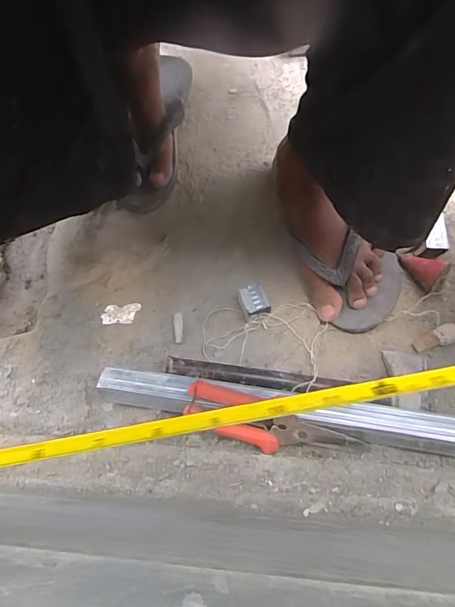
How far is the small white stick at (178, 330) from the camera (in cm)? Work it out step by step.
Opposite edges: (178, 312), (178, 344)
Physical size across the view ≈ 3.7 cm
Size in pixels = 344 − 312 = 32 px
Focal length ≈ 410 px
Depth = focal length × physical size / size in pixels = 410 × 3.7 / 32 = 47.4 cm
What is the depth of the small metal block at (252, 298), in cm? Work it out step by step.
Opposite edges: (247, 286), (259, 314)
Physical size across the view ≈ 3.6 cm
Size in pixels = √((259 − 247)² + (314 − 286)²) = 30 px
Depth = focal length × physical size / size in pixels = 410 × 3.6 / 30 = 49.2 cm
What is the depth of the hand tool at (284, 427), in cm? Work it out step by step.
Opposite edges: (199, 380), (364, 444)
Physical size across the view ≈ 17.1 cm
Size in pixels = √((364 − 199)² + (444 − 380)²) = 177 px
Depth = focal length × physical size / size in pixels = 410 × 17.1 / 177 = 39.6 cm
